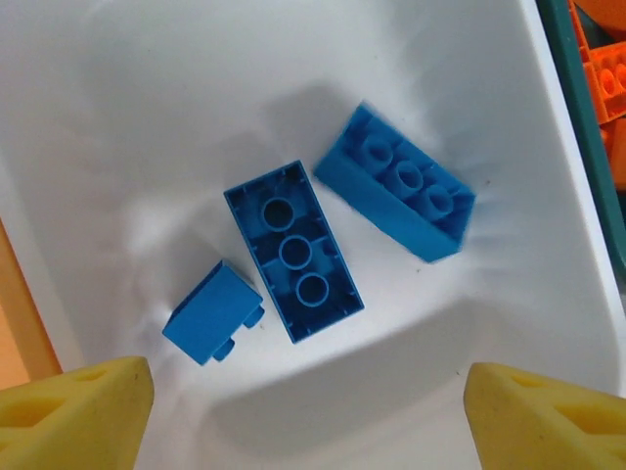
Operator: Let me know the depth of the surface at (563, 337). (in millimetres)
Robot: 144 mm
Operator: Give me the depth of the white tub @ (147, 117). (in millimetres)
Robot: 151 mm
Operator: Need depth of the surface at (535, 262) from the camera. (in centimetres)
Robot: 14.9 cm
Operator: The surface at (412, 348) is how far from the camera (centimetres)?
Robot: 18.0 cm
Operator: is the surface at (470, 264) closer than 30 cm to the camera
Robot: yes
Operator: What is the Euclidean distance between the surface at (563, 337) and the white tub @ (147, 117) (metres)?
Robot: 0.181 m
